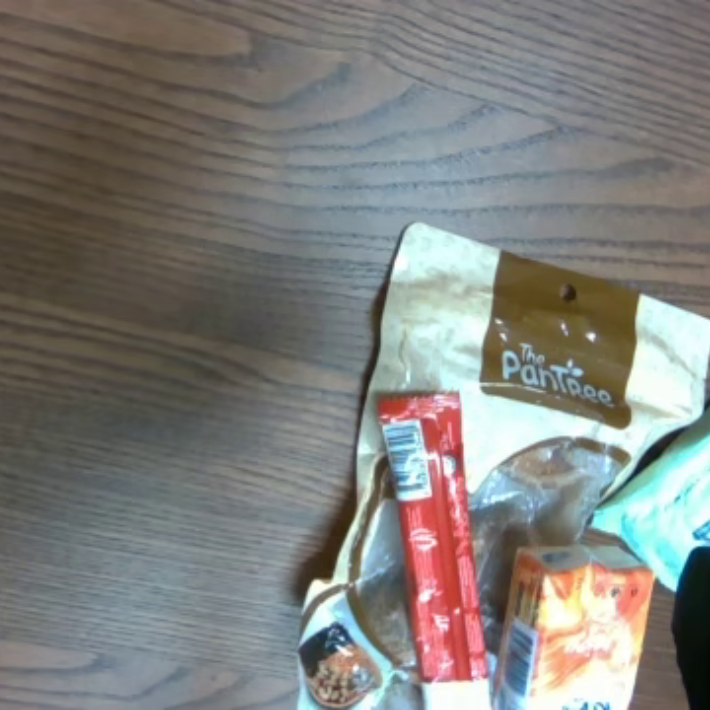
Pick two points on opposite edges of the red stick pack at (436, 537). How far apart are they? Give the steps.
Real span ≈ 2.7 cm
Edges: (405, 540), (470, 534)
Span in the image = √((470 − 405)² + (540 − 534)²) = 65 px
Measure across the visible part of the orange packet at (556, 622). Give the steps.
Real span ≈ 5.4 cm
Edges: (505, 614), (643, 636)
Span in the image = √((643 − 505)² + (636 − 614)²) = 140 px
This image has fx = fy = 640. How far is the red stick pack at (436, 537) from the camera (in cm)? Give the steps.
Depth = focal length × real span / span in the image = 640 × 2.7 / 65 = 26.6 cm
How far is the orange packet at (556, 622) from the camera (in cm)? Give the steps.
Depth = focal length × real span / span in the image = 640 × 5.4 / 140 = 24.7 cm
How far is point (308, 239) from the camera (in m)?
0.27
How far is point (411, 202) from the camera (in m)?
0.27
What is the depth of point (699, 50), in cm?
26.7
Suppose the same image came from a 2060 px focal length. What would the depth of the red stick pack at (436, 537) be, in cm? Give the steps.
Depth = focal length × real span / span in the image = 2060 × 2.7 / 65 = 85.6 cm
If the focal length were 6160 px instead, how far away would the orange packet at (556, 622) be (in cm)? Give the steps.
Depth = focal length × real span / span in the image = 6160 × 5.4 / 140 = 237.6 cm
